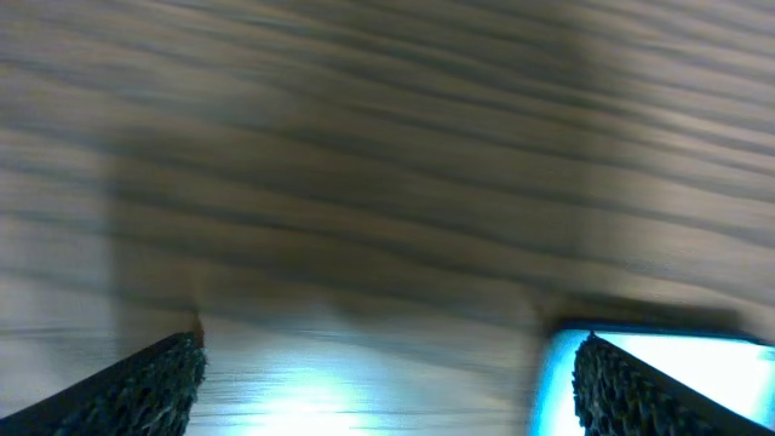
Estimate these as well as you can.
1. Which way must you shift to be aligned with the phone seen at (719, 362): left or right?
right
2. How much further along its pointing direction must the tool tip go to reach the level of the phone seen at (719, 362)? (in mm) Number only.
14
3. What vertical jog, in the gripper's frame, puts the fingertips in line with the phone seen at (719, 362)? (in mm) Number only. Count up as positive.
-16
